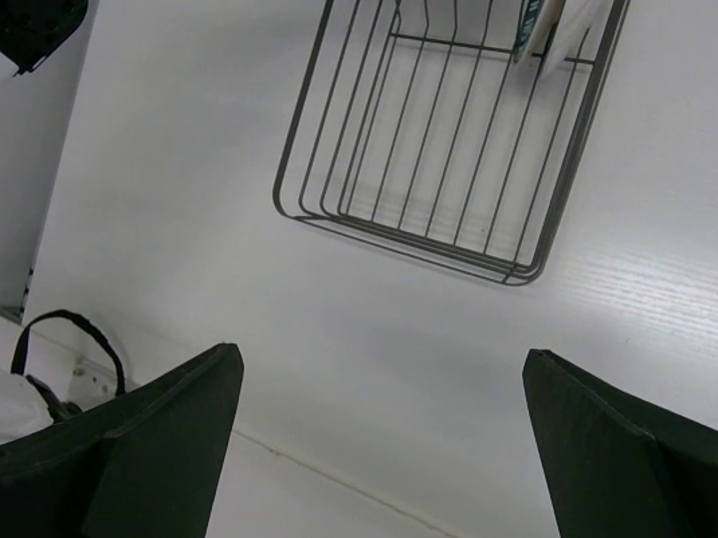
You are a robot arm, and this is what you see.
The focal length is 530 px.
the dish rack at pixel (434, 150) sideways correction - right 5cm
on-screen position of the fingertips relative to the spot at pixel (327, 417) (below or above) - above
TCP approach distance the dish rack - 37cm
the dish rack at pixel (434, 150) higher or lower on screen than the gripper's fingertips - higher
